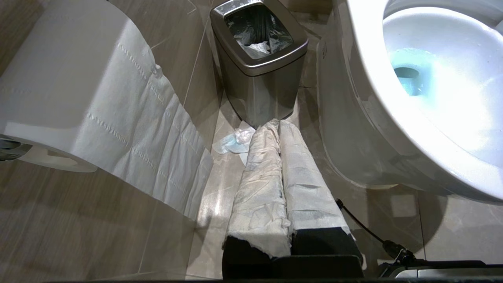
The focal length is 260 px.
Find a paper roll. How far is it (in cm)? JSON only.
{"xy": [91, 107], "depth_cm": 15.3}
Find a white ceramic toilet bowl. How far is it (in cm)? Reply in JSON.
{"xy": [413, 135], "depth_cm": 34.3}
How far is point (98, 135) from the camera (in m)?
0.158
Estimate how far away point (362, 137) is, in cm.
50.7
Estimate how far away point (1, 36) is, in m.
0.184
